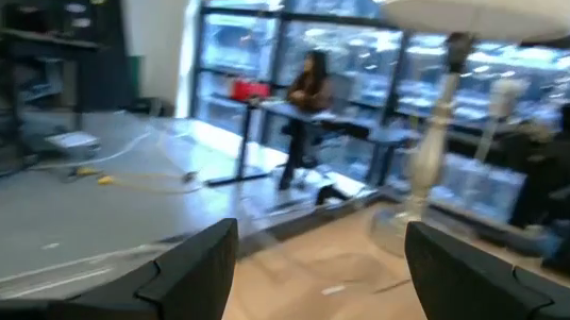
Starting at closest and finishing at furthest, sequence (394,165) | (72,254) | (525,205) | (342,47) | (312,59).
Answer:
(525,205)
(72,254)
(394,165)
(312,59)
(342,47)

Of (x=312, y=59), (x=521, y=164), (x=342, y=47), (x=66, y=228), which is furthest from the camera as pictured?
(x=342, y=47)

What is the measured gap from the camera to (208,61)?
5.19 meters

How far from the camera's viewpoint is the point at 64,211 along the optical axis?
7.011 ft

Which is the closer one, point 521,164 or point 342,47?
point 521,164

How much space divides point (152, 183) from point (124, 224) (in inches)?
29.86

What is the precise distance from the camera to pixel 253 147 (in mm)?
4555

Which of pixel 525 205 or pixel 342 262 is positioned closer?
pixel 342 262

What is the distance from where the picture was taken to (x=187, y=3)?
5.00m

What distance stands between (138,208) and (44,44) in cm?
152.8

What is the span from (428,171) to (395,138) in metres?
1.79

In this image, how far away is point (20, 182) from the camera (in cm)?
239.4

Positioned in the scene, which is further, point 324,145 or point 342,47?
point 342,47

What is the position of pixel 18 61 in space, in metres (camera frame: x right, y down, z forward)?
(-2.071, -0.767, 2.700)

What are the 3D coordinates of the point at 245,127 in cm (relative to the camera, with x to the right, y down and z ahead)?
(-37.2, -30.5, 323.5)

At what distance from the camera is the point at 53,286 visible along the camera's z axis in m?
0.29

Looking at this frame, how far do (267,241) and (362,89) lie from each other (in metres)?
3.57

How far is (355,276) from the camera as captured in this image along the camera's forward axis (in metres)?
0.46

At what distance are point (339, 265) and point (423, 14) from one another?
37.1cm

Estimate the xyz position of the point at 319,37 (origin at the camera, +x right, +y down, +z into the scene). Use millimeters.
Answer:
(409, -1445, 4130)

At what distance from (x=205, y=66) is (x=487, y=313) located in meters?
5.47

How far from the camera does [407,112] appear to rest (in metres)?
3.36

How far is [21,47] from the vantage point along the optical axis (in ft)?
8.62
